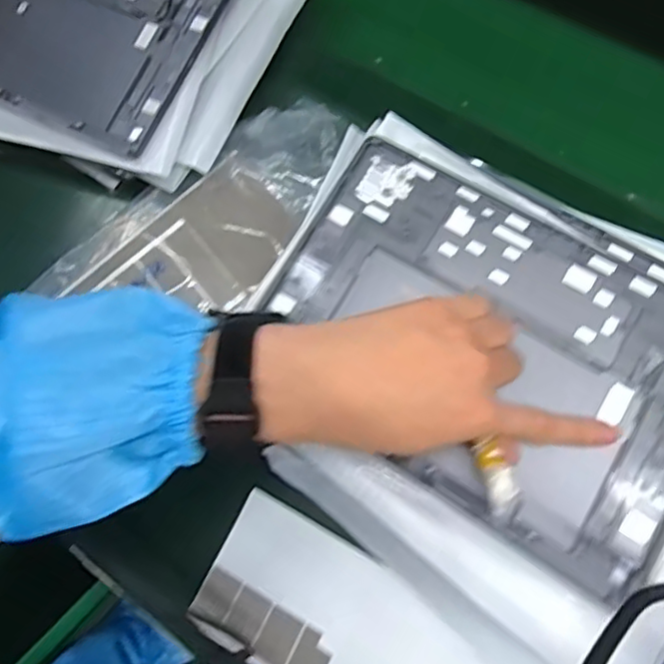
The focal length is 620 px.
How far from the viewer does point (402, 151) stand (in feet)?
1.258

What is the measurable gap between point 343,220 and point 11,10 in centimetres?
33.6

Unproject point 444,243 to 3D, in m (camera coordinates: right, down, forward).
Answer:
(0.071, -0.056, 0.372)

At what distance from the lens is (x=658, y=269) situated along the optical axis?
1.154ft

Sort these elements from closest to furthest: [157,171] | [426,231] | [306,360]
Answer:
[306,360] < [426,231] < [157,171]

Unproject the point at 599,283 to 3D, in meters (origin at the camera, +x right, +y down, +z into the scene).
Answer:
(0.158, -0.030, 0.351)

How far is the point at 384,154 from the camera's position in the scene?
0.386 m

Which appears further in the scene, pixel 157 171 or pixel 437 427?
pixel 157 171

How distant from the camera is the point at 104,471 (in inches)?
11.56

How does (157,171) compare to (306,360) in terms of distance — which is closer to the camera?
(306,360)

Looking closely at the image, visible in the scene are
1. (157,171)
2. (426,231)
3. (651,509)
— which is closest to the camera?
(651,509)

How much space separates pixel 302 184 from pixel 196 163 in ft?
0.253

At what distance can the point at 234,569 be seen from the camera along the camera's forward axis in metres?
0.407

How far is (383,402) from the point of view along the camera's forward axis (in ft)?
0.975

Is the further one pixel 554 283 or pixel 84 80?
pixel 84 80

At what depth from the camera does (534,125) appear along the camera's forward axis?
17.84 inches

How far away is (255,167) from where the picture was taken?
1.516 feet

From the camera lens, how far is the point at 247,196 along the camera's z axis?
0.448 meters

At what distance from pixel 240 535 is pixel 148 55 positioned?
341 mm

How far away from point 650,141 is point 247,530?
0.398 meters

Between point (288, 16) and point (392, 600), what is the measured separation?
41.2 cm

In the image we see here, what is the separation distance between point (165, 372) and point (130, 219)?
0.223 meters

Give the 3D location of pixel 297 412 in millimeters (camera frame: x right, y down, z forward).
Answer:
(-15, 34, 290)
